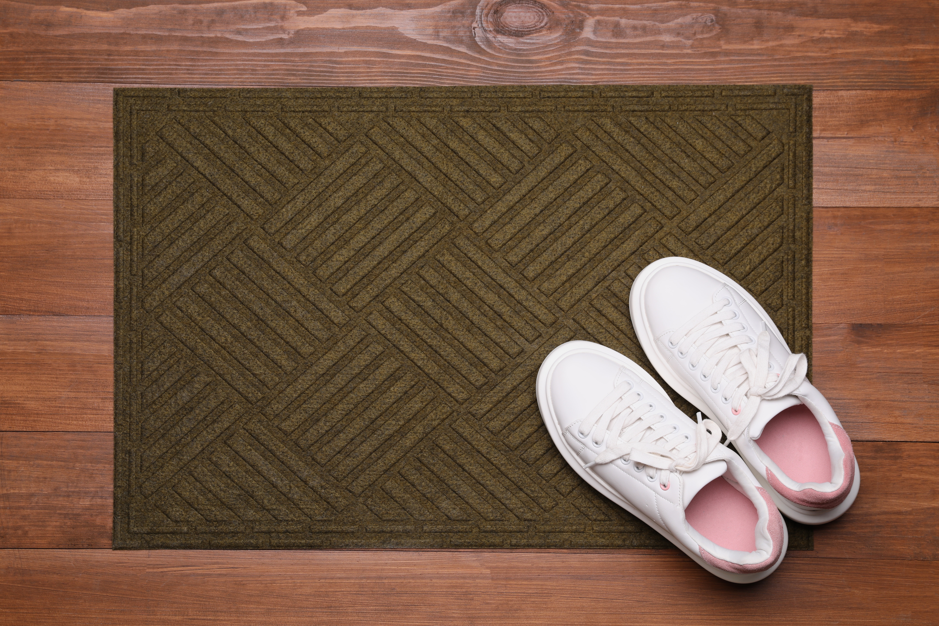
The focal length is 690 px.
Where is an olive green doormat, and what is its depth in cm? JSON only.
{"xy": [414, 297], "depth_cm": 61.8}
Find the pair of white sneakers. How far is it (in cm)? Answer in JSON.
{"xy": [688, 451], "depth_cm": 57.8}
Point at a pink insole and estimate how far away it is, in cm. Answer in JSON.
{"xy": [797, 445], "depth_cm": 58.2}
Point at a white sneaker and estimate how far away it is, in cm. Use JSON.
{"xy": [746, 384], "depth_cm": 58.7}
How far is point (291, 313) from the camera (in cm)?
61.8
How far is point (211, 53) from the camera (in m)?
0.63
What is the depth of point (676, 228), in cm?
61.8
